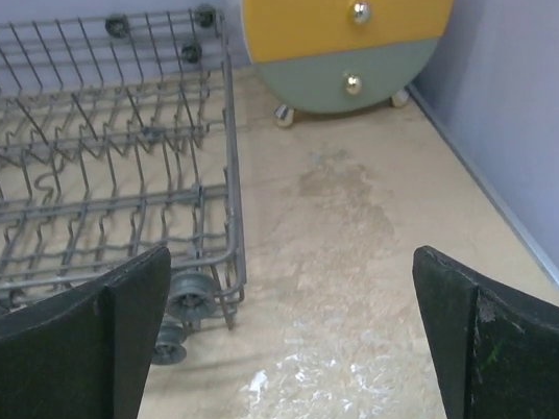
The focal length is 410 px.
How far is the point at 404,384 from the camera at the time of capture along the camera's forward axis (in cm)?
27.8

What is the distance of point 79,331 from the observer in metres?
0.089

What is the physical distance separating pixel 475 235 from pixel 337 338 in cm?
16.7

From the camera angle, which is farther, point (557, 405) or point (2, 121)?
point (2, 121)

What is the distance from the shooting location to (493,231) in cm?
37.0

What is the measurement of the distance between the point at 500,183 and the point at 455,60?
0.173m

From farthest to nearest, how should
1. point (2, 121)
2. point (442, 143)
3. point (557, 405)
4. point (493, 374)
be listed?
point (2, 121) → point (442, 143) → point (493, 374) → point (557, 405)

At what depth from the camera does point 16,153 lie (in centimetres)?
49.4

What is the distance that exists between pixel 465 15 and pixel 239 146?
0.310 meters

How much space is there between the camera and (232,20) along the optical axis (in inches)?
21.84

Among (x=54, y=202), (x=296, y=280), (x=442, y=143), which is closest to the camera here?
(x=296, y=280)

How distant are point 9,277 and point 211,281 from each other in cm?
22.9

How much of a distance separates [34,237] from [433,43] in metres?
0.464

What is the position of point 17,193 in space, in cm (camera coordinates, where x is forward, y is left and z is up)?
(44.4, 28.1, 1.7)

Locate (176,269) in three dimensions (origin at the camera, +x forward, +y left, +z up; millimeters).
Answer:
(246, 61, -36)

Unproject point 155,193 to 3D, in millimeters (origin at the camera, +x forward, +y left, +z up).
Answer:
(426, 127, 17)

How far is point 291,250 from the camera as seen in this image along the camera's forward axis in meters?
0.369

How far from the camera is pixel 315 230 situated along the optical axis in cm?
38.4

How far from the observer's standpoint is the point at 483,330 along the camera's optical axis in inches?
3.66

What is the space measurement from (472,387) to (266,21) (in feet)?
1.258

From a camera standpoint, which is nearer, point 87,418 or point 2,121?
point 87,418

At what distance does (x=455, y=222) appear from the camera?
382mm

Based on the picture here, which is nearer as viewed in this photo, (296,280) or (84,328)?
(84,328)
